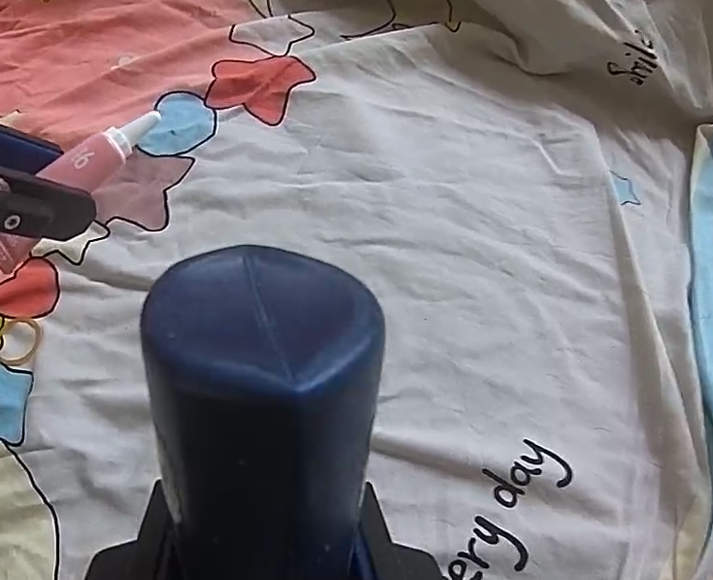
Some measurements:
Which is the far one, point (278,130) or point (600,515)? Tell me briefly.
That would be point (278,130).
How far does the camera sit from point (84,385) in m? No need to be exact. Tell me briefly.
Point (84,385) sits about 0.30 m away.
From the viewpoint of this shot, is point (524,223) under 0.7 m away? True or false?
true
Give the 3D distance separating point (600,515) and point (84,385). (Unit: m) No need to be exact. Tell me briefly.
It comes to 0.29 m.
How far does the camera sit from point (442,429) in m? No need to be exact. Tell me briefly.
Somewhere near 0.31 m.
